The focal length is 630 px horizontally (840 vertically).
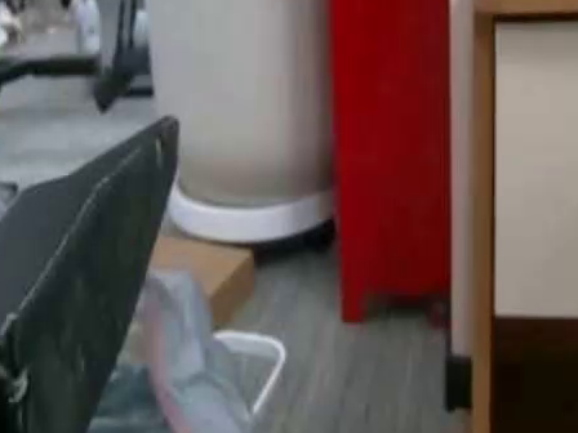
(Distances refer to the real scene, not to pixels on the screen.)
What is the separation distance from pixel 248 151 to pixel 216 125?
0.203 ft

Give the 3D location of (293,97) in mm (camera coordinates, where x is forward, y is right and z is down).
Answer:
(1064, 11, -150)

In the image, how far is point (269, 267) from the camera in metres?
1.183

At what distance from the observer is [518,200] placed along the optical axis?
39.0 cm

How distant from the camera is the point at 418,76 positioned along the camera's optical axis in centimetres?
87.9

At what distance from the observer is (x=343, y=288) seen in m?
1.009

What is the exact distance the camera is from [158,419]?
726 mm

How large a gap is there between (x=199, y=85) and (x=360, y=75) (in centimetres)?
30.4

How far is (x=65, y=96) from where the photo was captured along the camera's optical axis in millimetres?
2423

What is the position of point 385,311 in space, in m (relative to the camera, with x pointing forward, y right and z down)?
(1.027, 0.157, 0.112)

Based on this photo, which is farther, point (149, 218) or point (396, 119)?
point (396, 119)

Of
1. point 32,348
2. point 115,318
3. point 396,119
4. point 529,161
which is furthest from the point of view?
point 396,119

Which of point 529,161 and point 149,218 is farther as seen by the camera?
point 529,161

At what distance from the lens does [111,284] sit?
0.105 metres

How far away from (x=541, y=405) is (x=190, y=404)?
0.380 metres

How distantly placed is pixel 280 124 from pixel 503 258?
2.287 ft

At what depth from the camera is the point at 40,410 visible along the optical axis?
0.088m

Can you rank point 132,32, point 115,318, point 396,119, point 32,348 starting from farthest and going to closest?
point 132,32, point 396,119, point 115,318, point 32,348

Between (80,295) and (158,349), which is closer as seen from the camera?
(80,295)

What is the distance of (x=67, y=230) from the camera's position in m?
0.095

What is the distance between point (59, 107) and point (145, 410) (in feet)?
5.686

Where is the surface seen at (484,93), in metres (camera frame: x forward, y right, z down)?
(0.383, 0.122, -0.057)

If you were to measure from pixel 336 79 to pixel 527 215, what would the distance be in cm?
54.7
